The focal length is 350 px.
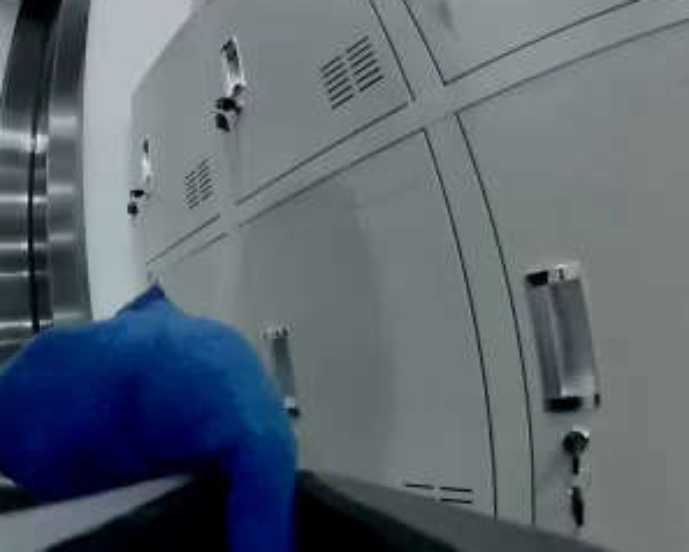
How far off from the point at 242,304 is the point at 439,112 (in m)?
0.318

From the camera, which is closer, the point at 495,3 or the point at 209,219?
the point at 495,3

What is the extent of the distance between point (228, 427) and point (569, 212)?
279 mm

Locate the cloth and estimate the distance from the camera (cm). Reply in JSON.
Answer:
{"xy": [142, 404], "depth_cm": 8.2}

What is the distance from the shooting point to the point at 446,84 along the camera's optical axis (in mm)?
306

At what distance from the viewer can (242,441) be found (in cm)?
8.7

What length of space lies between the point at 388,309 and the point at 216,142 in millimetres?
360

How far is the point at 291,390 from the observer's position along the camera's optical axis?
0.394m

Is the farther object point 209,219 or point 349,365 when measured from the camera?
point 209,219

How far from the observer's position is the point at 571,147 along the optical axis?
25.3cm

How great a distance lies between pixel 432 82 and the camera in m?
0.312

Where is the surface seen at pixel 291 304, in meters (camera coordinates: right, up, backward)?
(-0.060, -0.033, -0.397)

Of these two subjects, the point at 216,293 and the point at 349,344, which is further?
the point at 216,293

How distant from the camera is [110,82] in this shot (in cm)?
66.4

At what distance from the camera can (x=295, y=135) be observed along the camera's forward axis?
0.401m

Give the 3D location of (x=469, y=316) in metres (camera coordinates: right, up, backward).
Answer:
(0.105, -0.033, -0.295)

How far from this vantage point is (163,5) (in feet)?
2.626

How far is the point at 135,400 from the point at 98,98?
87.7cm
